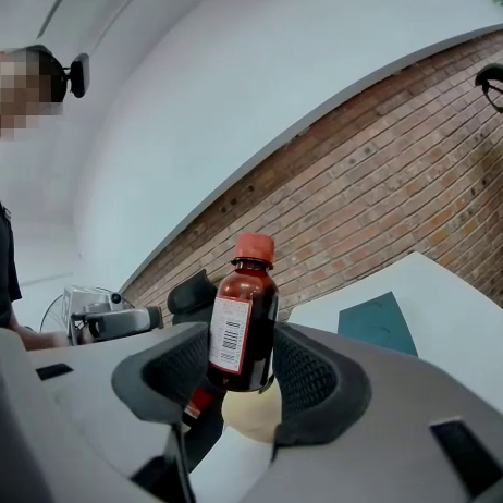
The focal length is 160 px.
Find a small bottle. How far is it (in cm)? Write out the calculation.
Pixel: (245, 298)
Opposite edges: (214, 309), (277, 314)
Span in the image = √((277 - 214)² + (314 - 309)²) = 63 px
Physical span ≈ 3.8 cm
Depth = focal length × physical span / span in the image = 160 × 3.8 / 63 = 9.7 cm
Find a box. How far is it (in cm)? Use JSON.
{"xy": [378, 324], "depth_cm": 26.9}
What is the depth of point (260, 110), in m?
0.602
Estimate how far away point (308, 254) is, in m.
0.740
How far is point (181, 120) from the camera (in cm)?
79.4
